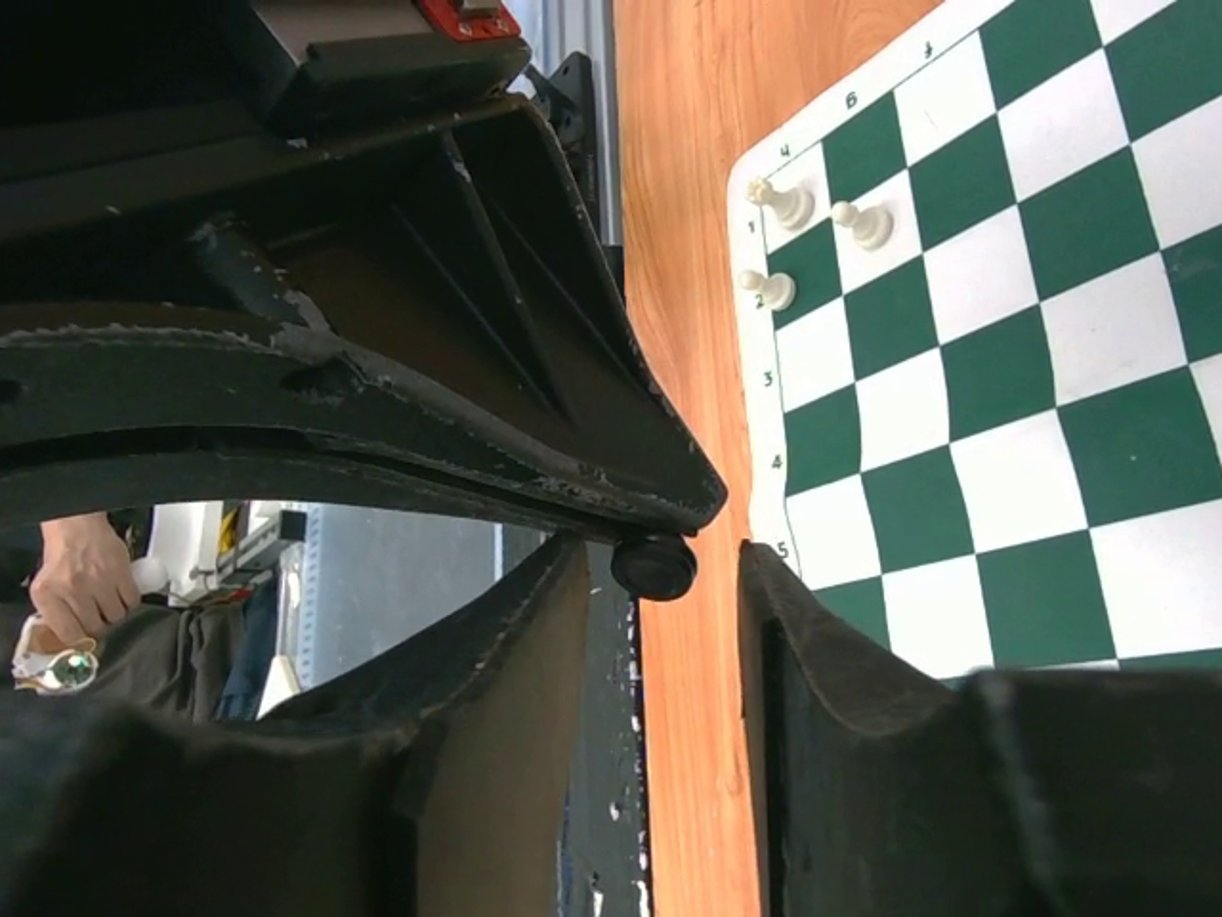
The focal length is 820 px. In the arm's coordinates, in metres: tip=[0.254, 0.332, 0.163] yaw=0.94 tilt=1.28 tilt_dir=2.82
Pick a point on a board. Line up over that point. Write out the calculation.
Board: pixel (1131, 405)
Spot straight below the gripper: (659, 553)
Error right in the image: about 0.037 m
Error up in the image: about 0.052 m
Image right, in the arm's axes = (cos(yaw), sin(yaw)) = (cos(0.94), sin(0.94)) = (0.590, 0.808)
Image up, in the arm's axes = (-sin(yaw), cos(yaw)) = (-0.808, 0.590)
Move = error right * image right + error up * image up = 0.037 * (0.590, 0.808) + 0.052 * (-0.808, 0.590) = (-0.020, 0.061) m
Goal = tip + move = (0.254, 0.332) + (-0.020, 0.061) = (0.234, 0.393) m
Distance to move = sqrt((-0.020)^2 + 0.061^2) = 0.064 m
Lined up before moving (within 0.02 m)? 0.064 >= 0.02, so no
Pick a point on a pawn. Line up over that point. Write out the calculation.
Pawn: pixel (865, 220)
Spot straight below the gripper: (659, 553)
Error right in the image: about -0.042 m (measured parallel to the ground, though from here the point appears right of the landing spot)
Error up in the image: about 0.144 m
Image right, in the arm's axes = (cos(yaw), sin(yaw)) = (cos(0.94), sin(0.94)) = (0.590, 0.808)
Image up, in the arm's axes = (-sin(yaw), cos(yaw)) = (-0.808, 0.590)
Move = error right * image right + error up * image up = -0.042 * (0.590, 0.808) + 0.144 * (-0.808, 0.590) = (-0.141, 0.051) m
Goal = tip + move = (0.254, 0.332) + (-0.141, 0.051) = (0.113, 0.383) m
Distance to move = sqrt((-0.141)^2 + 0.051^2) = 0.150 m
Lined up before moving (within 0.02 m)? 0.150 >= 0.02, so no
